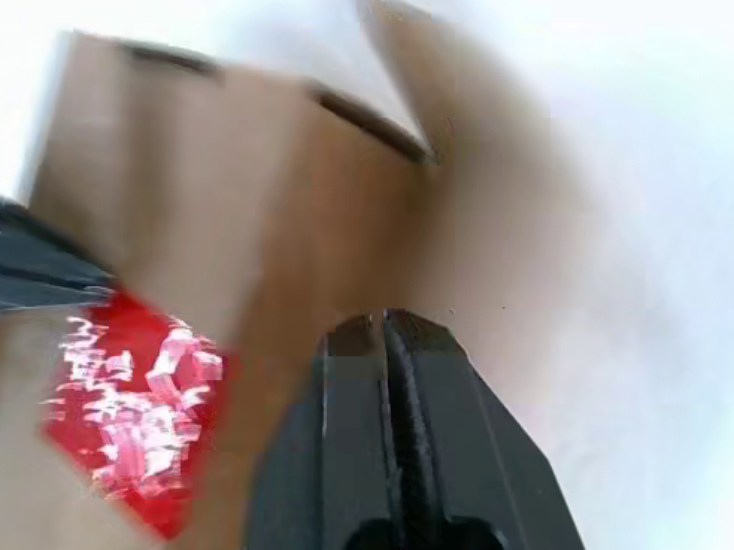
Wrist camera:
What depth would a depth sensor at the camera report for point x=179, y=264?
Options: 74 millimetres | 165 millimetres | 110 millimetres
110 millimetres

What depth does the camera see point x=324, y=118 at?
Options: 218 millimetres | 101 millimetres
101 millimetres

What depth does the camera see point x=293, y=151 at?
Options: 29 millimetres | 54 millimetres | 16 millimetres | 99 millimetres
99 millimetres

